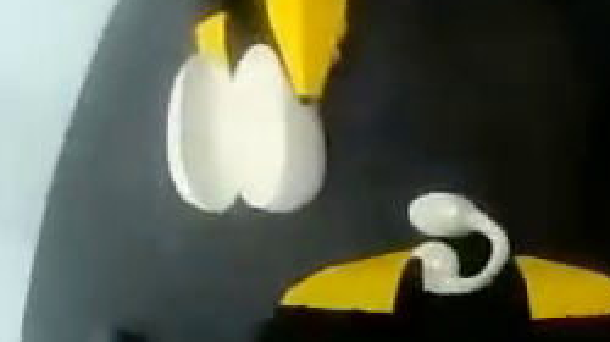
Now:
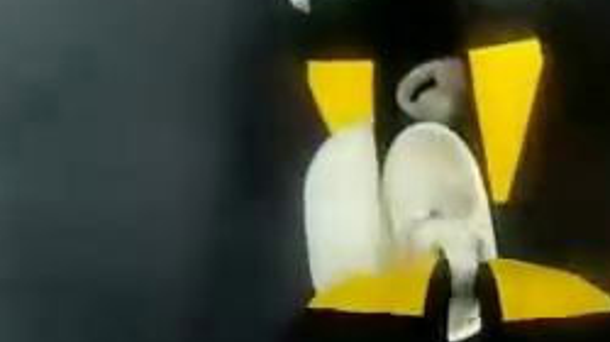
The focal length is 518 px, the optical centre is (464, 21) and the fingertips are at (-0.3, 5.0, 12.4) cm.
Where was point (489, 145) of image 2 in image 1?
[286, 45]
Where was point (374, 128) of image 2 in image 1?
[228, 56]
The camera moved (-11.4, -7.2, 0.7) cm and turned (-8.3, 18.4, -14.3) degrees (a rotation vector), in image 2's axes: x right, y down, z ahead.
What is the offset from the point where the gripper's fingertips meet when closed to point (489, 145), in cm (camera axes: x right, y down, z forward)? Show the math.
Same point in image 1: (286, 45)
Lens distortion: small
With the camera's turn undone = (286, 45) rotated by (8.3, -18.4, 14.3) degrees = (76, -110)
Disparity in x = 76 - 489 = -413 px
Pixels from centre = 76 - 464 = -388 px
Depth = (focal length · move right - pixels from centre · move ahead) / disparity = (518 · (-11.4) - (-388) · 0.7) / (-413) = (-5905.2 - (-271.6)) / (-413) = -5633.6 / (-413) = 13.6 cm
Right of the camera = (x - centre x) · depth / focal length = (489 - 464) · 13.6 / 518 = 0.7 cm
Down from the camera = (y - centre y) · depth / focal length = (145 - 21) · 13.6 / 518 = 3.3 cm
From the fingertips = (right, down, depth) - fingertips = (0.7, 3.3, 13.6) - (-0.3, 5.0, 12.4) = (1.0, -1.7, 1.2) cm
Between the fingers? maybe
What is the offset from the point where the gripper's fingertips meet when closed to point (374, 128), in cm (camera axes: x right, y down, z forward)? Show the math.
Same point in image 1: (228, 56)
Lens distortion: significant, but it mostly cancels in the depth
With the camera's turn undone = (228, 56) rotated by (8.3, -18.4, 14.3) degrees = (-11, -119)
Disparity in x = -11 - 374 = -385 px
Pixels from centre = -11 - 464 = -475 px
Depth = (focal length · move right - pixels from centre · move ahead) / disparity = (518 · (-11.4) - (-475) · 0.7) / (-385) = (-5905.2 - (-332.5)) / (-385) = -5572.7 / (-385) = 14.5 cm
Right of the camera = (x - centre x) · depth / focal length = (374 - 464) · 14.5 / 518 = -2.5 cm
Down from the camera = (y - centre y) · depth / focal length = (128 - 21) · 14.5 / 518 = 3.0 cm
From the fingertips = (right, down, depth) - fingertips = (-2.5, 3.0, 14.5) - (-0.3, 5.0, 12.4) = (-2.2, -2.0, 2.1) cm
Between the fingers? no
